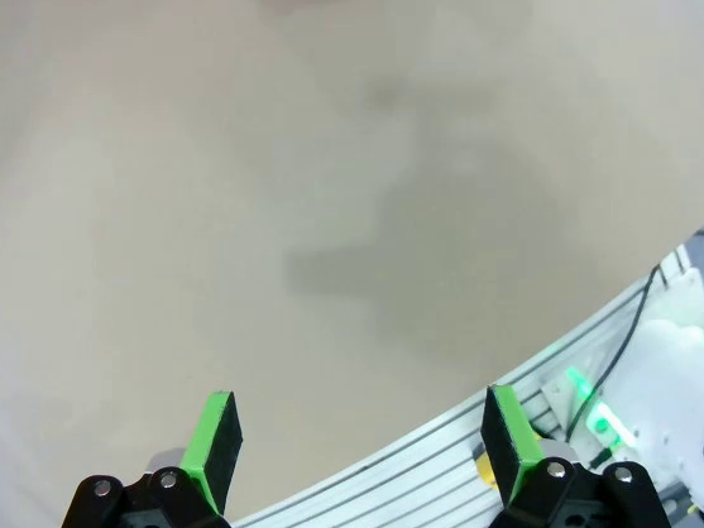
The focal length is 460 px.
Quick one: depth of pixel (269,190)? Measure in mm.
296 mm from the camera.
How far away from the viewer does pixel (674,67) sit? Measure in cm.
The camera is 27.4 cm from pixel (674,67).
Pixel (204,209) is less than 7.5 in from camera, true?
No.
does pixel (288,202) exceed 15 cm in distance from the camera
Yes.
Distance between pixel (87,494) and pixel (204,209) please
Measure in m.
Somewhere around 0.235 m.
